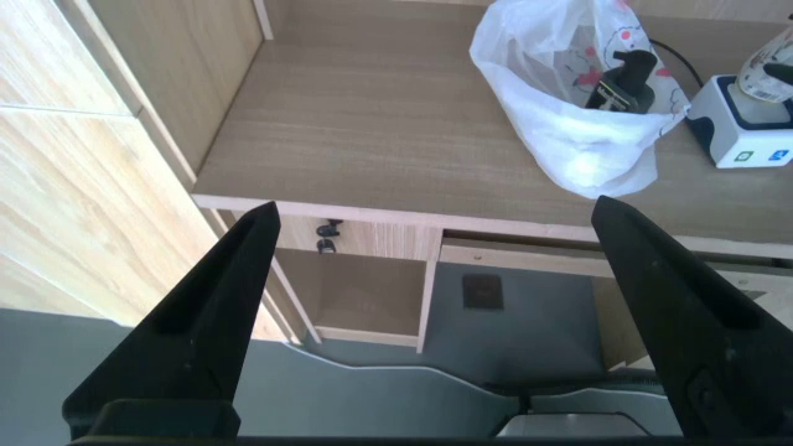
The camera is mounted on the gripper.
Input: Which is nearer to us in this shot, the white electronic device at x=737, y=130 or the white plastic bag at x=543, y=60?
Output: The white electronic device
